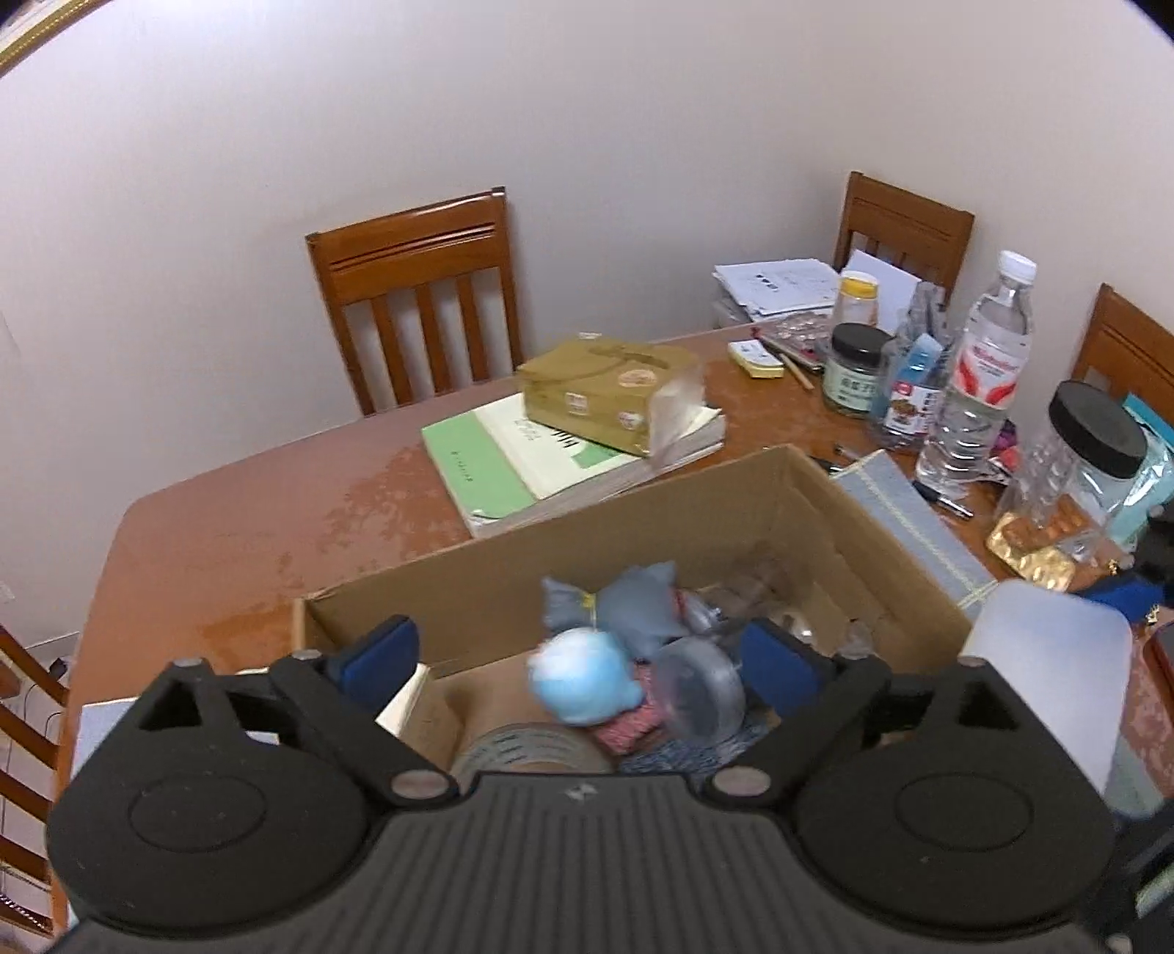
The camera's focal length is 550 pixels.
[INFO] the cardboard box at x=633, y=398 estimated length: 15.5 centimetres
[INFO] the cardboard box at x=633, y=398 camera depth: 40.0 centimetres
